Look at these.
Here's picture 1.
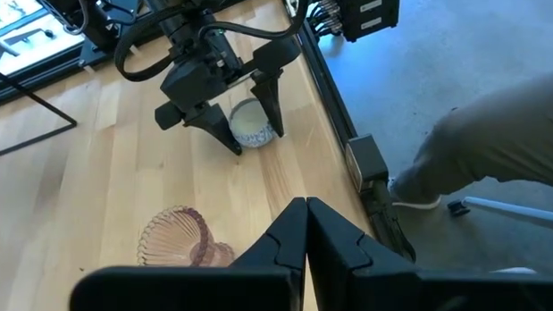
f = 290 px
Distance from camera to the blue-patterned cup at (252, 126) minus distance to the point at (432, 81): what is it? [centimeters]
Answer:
About -92.7 cm.
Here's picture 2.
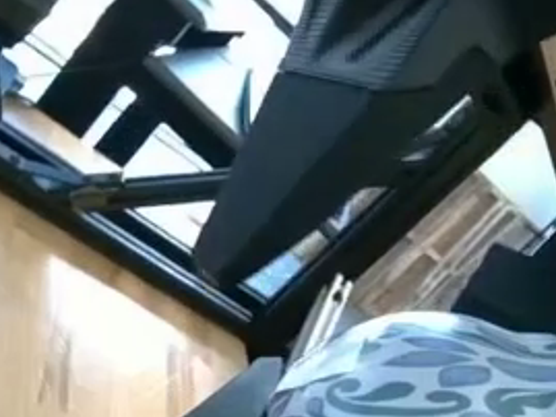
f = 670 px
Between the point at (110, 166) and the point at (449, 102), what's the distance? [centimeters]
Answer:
About 57.9 cm.
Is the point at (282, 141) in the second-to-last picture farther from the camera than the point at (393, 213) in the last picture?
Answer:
Nope.
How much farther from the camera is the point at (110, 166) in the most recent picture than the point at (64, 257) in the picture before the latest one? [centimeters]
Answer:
26.3 cm.
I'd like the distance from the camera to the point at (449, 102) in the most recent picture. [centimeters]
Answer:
About 10.2 cm.
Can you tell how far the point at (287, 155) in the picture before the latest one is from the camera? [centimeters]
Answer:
About 36.3 cm.
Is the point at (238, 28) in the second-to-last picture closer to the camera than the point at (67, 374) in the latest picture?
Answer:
Yep.
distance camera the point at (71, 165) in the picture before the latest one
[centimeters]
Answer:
About 47.5 cm.
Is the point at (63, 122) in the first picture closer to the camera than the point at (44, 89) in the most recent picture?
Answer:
Yep.
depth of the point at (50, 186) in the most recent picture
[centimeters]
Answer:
About 53.8 cm.
